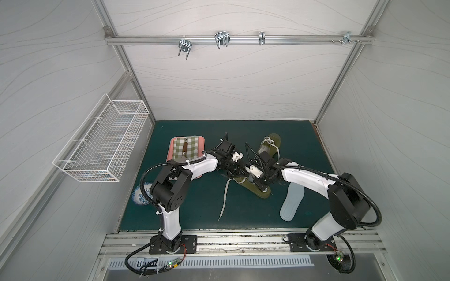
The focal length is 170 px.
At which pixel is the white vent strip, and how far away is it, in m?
(256, 262), 0.713 m
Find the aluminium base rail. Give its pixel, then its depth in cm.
(372, 242), 77.3 cm
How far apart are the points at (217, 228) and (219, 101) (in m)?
0.752
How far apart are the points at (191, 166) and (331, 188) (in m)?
0.414
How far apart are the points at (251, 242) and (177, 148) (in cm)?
66.4
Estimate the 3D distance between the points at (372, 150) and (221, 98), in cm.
84.8
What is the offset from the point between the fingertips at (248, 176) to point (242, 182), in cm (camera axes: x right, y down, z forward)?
-3.3, 3.2, 0.5
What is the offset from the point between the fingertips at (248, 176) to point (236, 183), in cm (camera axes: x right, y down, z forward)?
-6.4, 4.4, 2.8
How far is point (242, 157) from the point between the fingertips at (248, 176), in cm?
9.9
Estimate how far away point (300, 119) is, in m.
1.281
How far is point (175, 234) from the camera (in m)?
0.632
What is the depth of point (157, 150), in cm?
106.8
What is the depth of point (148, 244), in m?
0.610
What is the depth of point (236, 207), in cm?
85.6
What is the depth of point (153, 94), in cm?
107.2
